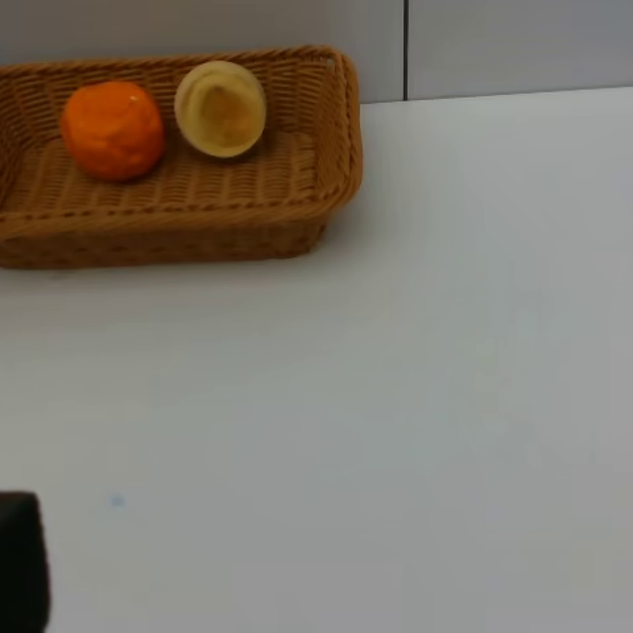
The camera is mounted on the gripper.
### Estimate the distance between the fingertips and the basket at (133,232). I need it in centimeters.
Roughly 40.0 cm

